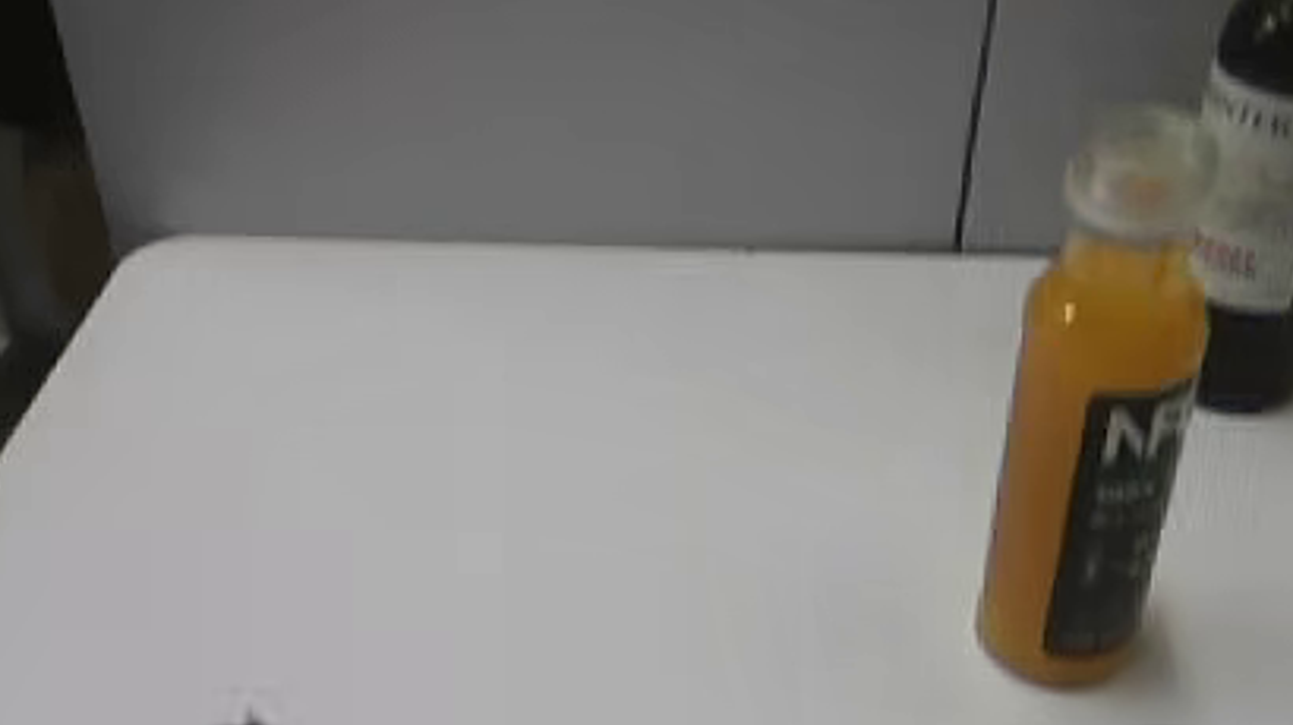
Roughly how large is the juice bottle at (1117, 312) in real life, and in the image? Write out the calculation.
True size ≈ 19.1 cm
Edges: (1059, 686), (1149, 110)
Size in pixels = sqrt((1149 - 1059)^2 + (686 - 110)^2) = 583 px
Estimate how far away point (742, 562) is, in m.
0.583
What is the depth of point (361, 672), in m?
0.542
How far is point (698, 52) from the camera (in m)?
0.717
